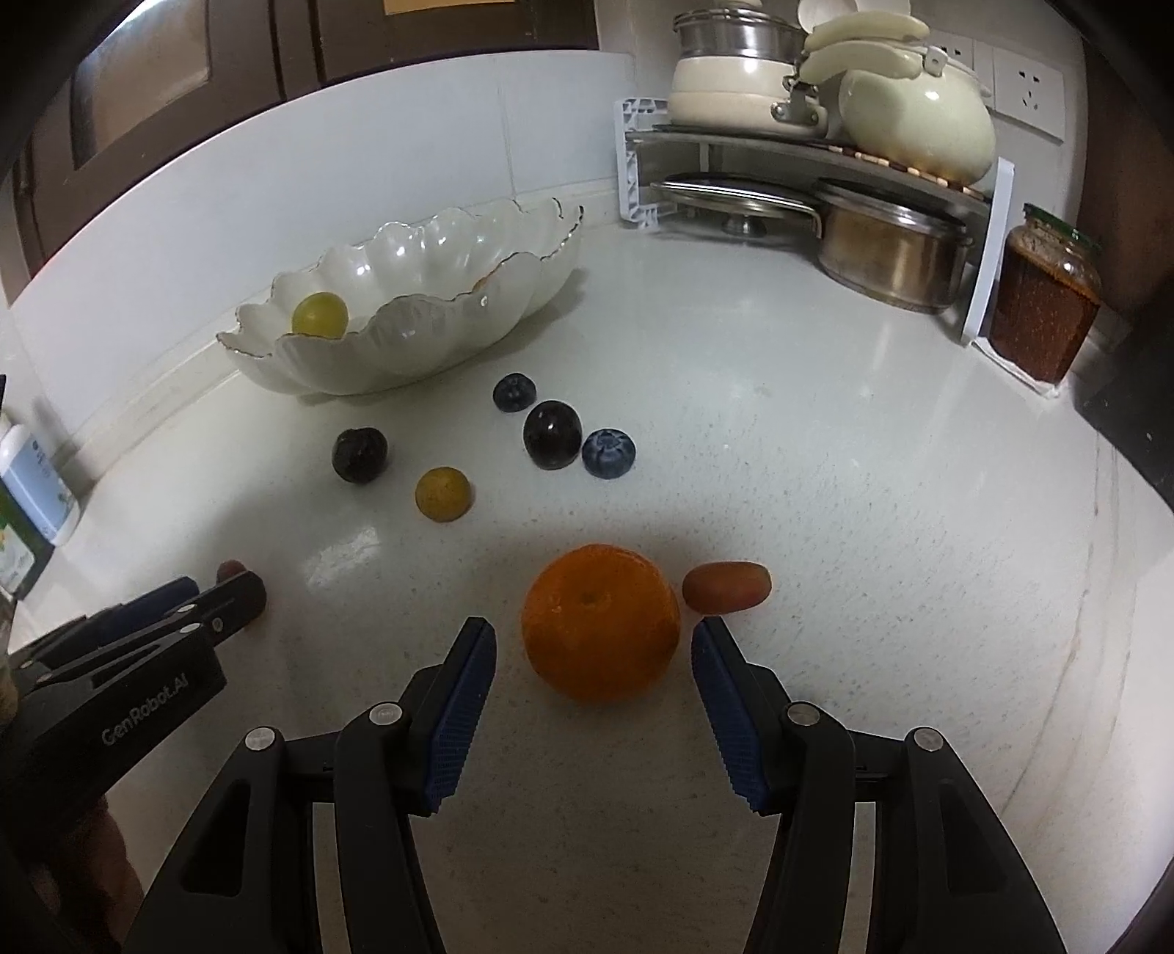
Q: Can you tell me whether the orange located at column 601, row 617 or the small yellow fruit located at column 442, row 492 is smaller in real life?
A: small yellow fruit
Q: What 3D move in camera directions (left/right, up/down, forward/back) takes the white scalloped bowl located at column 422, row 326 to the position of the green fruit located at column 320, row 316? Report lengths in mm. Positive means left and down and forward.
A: +123, -54, +76
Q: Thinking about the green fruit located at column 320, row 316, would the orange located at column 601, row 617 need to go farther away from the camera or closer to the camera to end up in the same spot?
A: farther
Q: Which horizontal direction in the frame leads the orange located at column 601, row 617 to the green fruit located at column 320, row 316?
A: left
